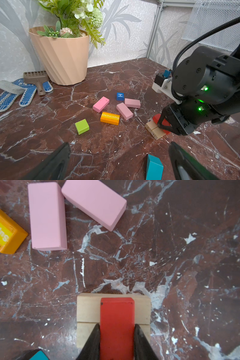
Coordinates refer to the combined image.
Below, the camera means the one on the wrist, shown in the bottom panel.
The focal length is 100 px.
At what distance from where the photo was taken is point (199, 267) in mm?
121

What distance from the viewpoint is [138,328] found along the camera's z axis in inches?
3.37

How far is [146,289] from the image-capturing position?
0.119m

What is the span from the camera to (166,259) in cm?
11.9

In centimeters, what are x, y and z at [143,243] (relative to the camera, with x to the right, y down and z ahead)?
(2.6, -2.8, 11.8)

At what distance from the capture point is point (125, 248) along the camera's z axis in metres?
0.117

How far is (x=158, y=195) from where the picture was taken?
11.7 centimetres

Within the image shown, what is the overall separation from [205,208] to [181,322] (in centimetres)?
12.5

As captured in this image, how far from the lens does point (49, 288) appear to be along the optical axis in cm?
11.4

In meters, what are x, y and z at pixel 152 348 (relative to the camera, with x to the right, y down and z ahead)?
(0.038, 0.086, 0.120)

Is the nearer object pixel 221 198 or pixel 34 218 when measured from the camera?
pixel 34 218

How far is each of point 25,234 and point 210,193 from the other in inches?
8.31

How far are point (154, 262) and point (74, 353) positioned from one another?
0.137 meters

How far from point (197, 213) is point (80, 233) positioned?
0.441 feet

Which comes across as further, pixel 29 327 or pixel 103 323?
pixel 29 327

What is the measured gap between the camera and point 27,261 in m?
0.113

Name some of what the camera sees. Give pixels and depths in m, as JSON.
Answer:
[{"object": "red block", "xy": [116, 312], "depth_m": 0.085}]
